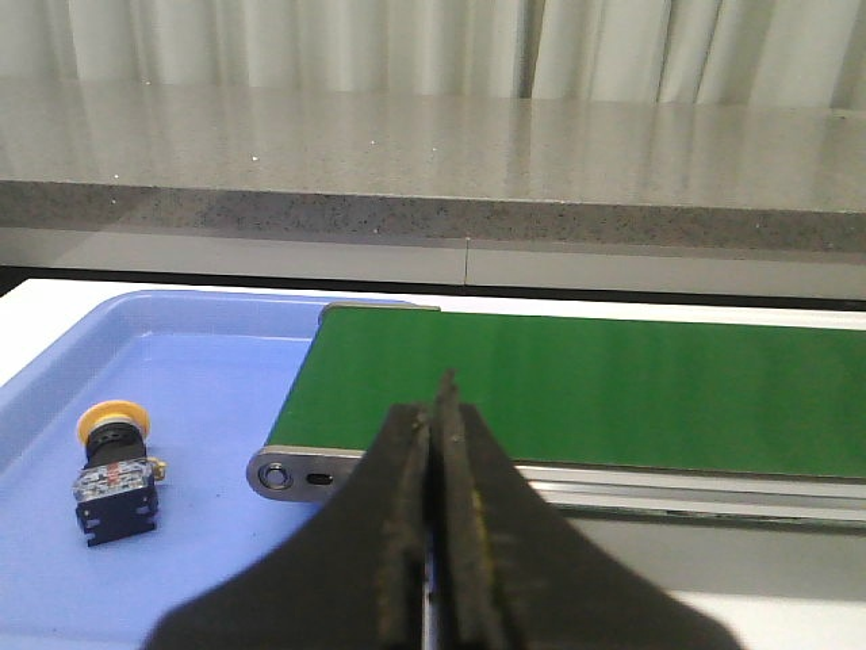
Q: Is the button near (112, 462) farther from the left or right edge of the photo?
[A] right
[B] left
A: A
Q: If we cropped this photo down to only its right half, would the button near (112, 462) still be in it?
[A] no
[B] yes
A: A
